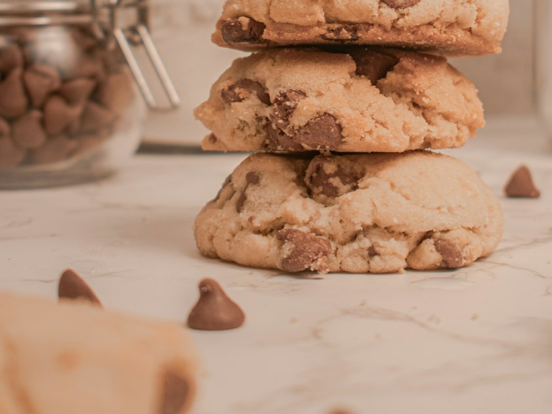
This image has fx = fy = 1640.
Distance of the metal clasp on jar @ (130, 31) from the lens?
(A) 225 mm (B) 344 mm (C) 526 mm (D) 147 mm
Answer:
C
Distance of the middle cookie @ (339, 102) from the lens?
(A) 393 mm (B) 190 mm
Answer:
A
Distance of pixel (293, 4) from the lens?
(A) 82 mm (B) 854 mm (C) 179 mm (D) 391 mm
Answer:
D
Distance of pixel (294, 175) from the lens?
(A) 406 mm (B) 254 mm
Answer:
A
Distance of pixel (153, 136) from the lens?
(A) 1116 mm (B) 558 mm
Answer:
B
